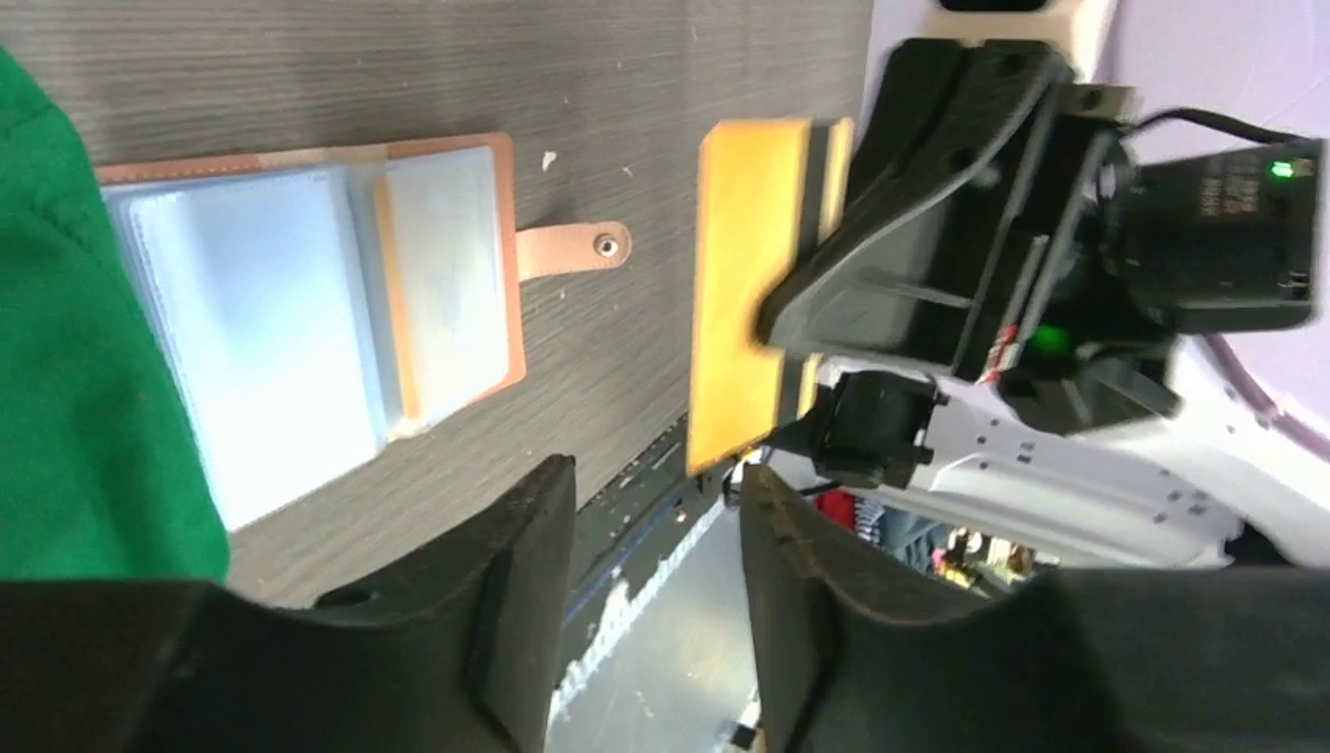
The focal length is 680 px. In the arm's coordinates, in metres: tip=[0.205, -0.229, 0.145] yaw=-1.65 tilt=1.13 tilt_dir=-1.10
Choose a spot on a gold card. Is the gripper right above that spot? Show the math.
Gold card: at (774, 168)
Spot straight below the gripper: (305, 367)
Gap right in the picture ≈ 0.051 m
Gap up in the picture ≈ 0.058 m
Picture right, in the arm's axes = (cos(yaw), sin(yaw)) = (cos(-1.65), sin(-1.65)) = (-0.079, -0.997)
Picture up, in the arm's axes = (-sin(yaw), cos(yaw)) = (0.997, -0.079)
Move = gap right × picture right + gap up × picture up = 0.051 × (-0.079, -0.997) + 0.058 × (0.997, -0.079) = (0.054, -0.055) m
Goal = tip + move = (0.205, -0.229) + (0.054, -0.055) = (0.259, -0.284) m
Length of the move = √(0.054² + (-0.055)²) = 0.077 m
Lined up (within 0.02 m)? 0.077 ≥ 0.02, so no
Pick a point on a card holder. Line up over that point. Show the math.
Card holder: at (330, 262)
Spot straight below the gripper: (305, 367)
Gap right in the picture ≈ 0.013 m
Gap up in the picture ≈ 0.029 m
Picture right, in the arm's axes = (cos(yaw), sin(yaw)) = (cos(-1.65), sin(-1.65)) = (-0.079, -0.997)
Picture up, in the arm's axes = (-sin(yaw), cos(yaw)) = (0.997, -0.079)
Move = gap right × picture right + gap up × picture up = 0.013 × (-0.079, -0.997) + 0.029 × (0.997, -0.079) = (0.028, -0.015) m
Goal = tip + move = (0.205, -0.229) + (0.028, -0.015) = (0.233, -0.244) m
Length of the move = √(0.028² + (-0.015)²) = 0.032 m
Already lined up (within 0.02 m)? 0.032 ≥ 0.02, so no
